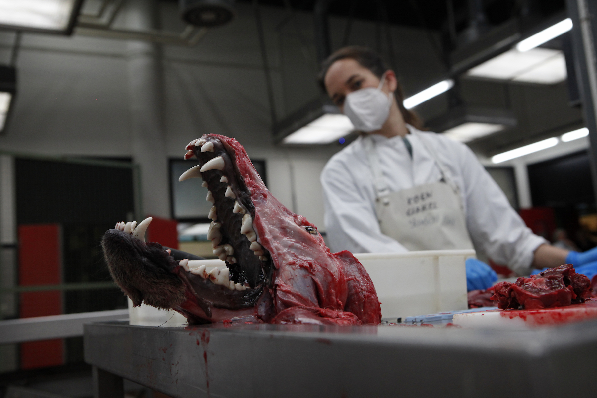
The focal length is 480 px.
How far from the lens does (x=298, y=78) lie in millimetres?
8328

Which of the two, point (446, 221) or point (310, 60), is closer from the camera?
point (446, 221)

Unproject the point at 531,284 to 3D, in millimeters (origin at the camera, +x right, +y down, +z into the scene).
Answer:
(338, 124, 690)

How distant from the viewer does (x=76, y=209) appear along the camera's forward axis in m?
4.60

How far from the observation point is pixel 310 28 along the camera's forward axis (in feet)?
28.6

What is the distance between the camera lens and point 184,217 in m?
7.19

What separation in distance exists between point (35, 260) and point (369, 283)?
485cm

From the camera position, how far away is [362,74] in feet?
7.36

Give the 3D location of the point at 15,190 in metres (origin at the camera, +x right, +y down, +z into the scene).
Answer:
(-2.59, -0.08, 4.35)

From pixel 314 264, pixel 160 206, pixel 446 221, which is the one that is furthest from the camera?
pixel 160 206

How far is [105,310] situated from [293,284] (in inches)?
172

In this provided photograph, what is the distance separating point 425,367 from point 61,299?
189 inches

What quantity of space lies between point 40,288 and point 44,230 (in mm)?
1011

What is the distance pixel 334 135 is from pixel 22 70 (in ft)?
15.0

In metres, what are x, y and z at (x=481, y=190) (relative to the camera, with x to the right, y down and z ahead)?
(0.80, -0.04, 2.09)

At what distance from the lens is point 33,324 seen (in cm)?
178

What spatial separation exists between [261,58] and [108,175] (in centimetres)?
419

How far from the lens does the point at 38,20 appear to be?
3.38 meters

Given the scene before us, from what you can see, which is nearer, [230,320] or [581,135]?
[230,320]

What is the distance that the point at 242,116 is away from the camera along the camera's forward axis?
8.02m

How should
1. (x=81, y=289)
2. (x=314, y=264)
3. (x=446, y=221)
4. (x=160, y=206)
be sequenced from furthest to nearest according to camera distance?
(x=160, y=206) > (x=81, y=289) > (x=446, y=221) > (x=314, y=264)

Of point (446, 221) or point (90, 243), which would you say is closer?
point (446, 221)

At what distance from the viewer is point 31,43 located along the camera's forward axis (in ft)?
22.7
